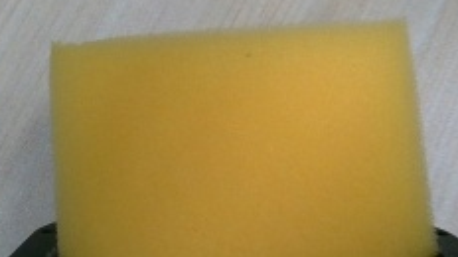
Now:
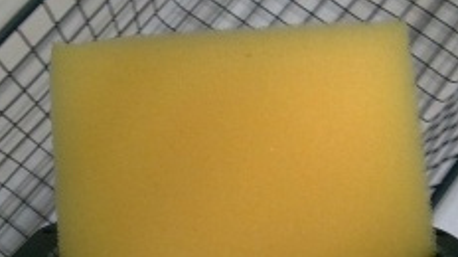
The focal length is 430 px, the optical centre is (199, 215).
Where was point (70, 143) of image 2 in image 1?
moved
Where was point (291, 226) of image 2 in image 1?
moved
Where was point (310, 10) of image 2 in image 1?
out of view
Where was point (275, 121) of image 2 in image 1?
moved
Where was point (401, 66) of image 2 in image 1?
moved
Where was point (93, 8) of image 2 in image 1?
out of view
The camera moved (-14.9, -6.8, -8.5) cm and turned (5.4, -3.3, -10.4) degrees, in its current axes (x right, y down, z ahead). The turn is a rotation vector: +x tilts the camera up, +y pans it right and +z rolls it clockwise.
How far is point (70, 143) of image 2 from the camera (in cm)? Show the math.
Same point in image 1: it moved, so can't triangulate
Depth ≈ 7.8 cm
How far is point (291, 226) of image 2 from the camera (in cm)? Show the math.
Same point in image 1: it moved, so can't triangulate
Depth ≈ 7.6 cm
